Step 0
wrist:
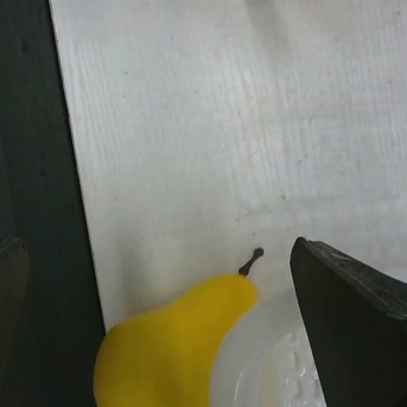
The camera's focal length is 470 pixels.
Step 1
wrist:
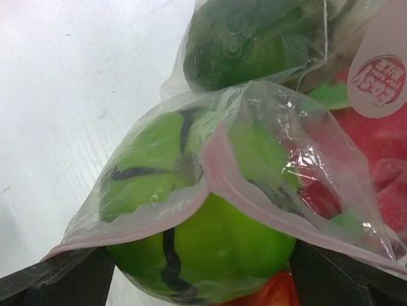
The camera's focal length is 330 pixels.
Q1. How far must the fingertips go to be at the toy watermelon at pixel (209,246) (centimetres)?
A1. 4.3

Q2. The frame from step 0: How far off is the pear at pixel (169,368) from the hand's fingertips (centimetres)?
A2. 8.1

